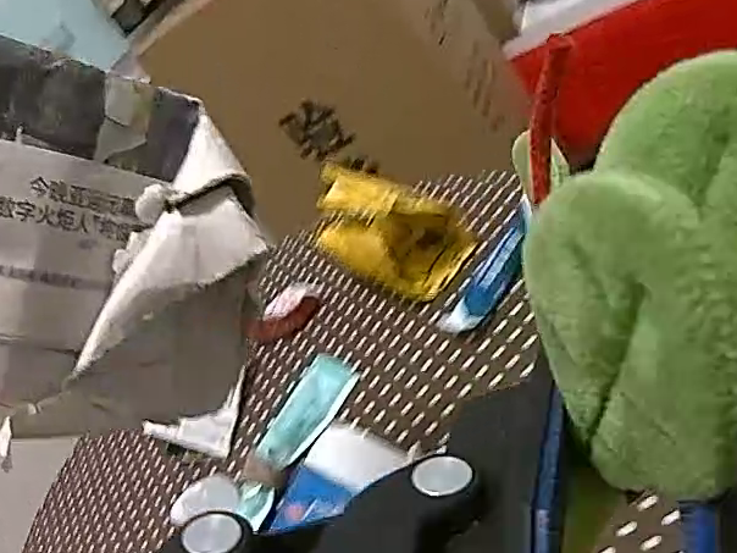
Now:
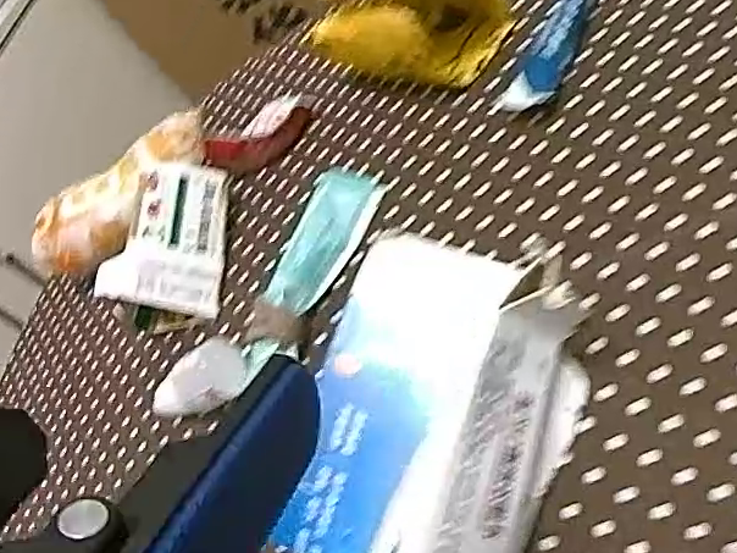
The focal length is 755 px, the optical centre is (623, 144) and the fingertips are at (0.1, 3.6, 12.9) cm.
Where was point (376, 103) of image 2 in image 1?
[368, 300]
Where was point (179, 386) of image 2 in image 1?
[186, 506]
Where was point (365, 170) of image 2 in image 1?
[348, 358]
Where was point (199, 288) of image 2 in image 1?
[216, 433]
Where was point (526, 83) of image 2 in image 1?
[465, 309]
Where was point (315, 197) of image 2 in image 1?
[307, 375]
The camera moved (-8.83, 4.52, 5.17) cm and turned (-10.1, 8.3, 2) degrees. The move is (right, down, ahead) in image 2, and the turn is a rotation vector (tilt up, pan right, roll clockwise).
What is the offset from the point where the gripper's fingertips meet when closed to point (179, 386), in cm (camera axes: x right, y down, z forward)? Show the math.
In image 1: (186, 506)
Lens distortion: too large to triangulate
Estimated depth: about 25.4 cm
Right of the camera: about -17.9 cm
Down from the camera: about 9.7 cm
From the fingertips = (right, down, depth) - fingertips = (-17.9, 9.7, 25.4) - (0.1, 3.6, 12.9) = (-18.0, 6.1, 12.5) cm
Would the fingertips close on that exact spot? no
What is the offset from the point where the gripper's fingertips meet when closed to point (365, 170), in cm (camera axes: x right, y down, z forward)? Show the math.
In image 1: (348, 358)
Lens distortion: too large to triangulate
Estimated depth: about 32.4 cm
Right of the camera: about -11.6 cm
Down from the camera: about 1.1 cm
From the fingertips = (right, down, depth) - fingertips = (-11.6, 1.1, 32.4) - (0.1, 3.6, 12.9) = (-11.7, -2.5, 19.5) cm
Would the fingertips close on that exact spot? no
